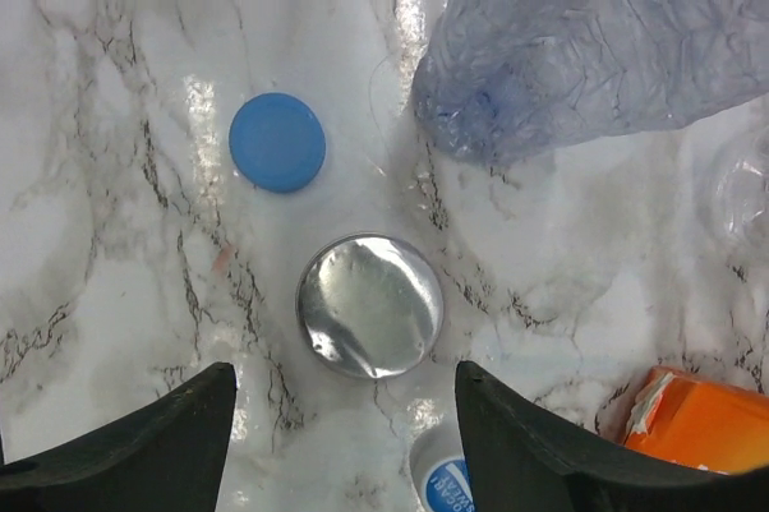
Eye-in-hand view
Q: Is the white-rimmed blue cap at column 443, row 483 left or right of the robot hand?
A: right
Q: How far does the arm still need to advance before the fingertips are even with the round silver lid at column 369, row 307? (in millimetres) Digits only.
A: 40
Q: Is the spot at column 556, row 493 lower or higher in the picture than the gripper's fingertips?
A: Lower
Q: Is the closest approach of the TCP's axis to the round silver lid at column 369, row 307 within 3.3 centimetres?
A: Yep
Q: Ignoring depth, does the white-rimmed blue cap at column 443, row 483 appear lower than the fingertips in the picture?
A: Yep
